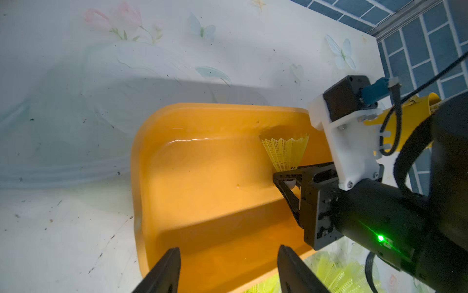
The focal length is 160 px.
Operator: Along the approach axis only, how far from the fingertips to the storage box near column 202, row 182? Use a full sentence.
Robot: The axial distance from the jaws to the storage box near column 202, row 182 is 4.3 inches.
Operator: Looking down from my wrist, is the storage box near column 202, row 182 off to my left?
Robot: Yes.
